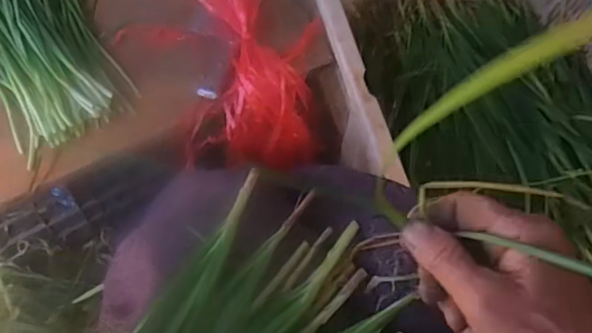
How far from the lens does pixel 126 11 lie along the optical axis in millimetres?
784

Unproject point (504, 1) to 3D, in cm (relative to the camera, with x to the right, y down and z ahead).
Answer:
(37.6, -30.0, 103.4)

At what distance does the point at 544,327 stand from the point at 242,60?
21.44 inches

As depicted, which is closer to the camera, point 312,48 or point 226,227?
point 226,227

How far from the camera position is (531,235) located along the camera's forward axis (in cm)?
28.4

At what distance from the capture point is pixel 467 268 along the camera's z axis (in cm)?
28.7

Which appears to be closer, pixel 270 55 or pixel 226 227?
pixel 226 227

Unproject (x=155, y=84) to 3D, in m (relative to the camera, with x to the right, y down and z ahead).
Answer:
(-0.190, -0.110, 0.714)

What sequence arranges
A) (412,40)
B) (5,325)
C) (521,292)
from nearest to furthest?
(521,292) < (5,325) < (412,40)

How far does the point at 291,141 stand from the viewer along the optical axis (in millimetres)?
771

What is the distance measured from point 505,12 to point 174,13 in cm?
60.1

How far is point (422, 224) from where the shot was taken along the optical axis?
0.317 meters

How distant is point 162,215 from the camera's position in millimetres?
856

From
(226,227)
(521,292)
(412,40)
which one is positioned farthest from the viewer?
(412,40)

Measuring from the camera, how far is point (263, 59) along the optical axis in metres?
0.725

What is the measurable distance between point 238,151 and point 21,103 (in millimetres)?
287

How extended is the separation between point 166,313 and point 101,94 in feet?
1.215

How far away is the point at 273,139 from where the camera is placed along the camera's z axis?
2.473ft

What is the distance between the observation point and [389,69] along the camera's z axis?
34.34 inches

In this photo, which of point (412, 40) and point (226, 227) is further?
point (412, 40)

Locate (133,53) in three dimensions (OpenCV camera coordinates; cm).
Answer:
(-22.5, -15.6, 73.1)

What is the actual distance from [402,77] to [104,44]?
44.7cm

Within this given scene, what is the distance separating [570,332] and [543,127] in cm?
58.8
